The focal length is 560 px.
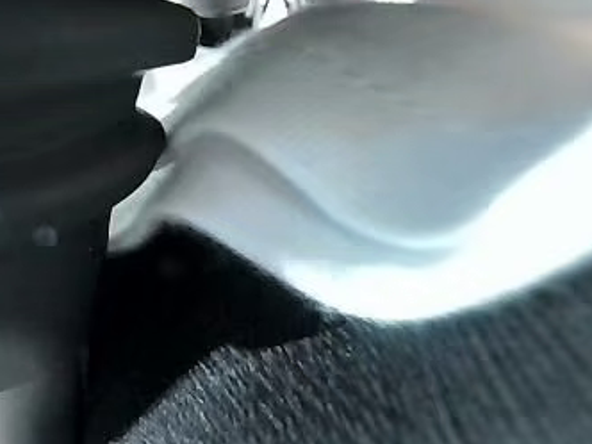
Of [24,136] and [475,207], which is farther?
[475,207]

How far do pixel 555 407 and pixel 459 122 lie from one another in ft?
0.136

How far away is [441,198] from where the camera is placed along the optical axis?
0.075 m

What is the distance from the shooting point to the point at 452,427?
0.065 m

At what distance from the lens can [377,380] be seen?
6.8 centimetres

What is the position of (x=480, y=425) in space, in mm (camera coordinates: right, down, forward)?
(21, 23, 65)

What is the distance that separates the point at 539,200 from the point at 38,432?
0.062m

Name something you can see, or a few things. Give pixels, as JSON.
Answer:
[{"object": "white cloth", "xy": [439, 77]}]

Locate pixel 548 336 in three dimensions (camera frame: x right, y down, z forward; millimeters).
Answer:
(28, 13, 67)

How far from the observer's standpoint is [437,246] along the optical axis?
0.225ft

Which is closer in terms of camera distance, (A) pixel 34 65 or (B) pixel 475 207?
(A) pixel 34 65

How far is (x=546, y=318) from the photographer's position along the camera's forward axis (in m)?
0.067

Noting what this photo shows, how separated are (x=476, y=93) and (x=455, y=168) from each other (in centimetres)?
1.8

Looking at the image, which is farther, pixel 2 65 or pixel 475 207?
pixel 475 207

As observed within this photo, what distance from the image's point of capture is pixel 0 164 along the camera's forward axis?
50 mm

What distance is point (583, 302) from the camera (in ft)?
0.212

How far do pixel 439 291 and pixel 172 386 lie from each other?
31 millimetres

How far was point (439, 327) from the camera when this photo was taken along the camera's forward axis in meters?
0.069
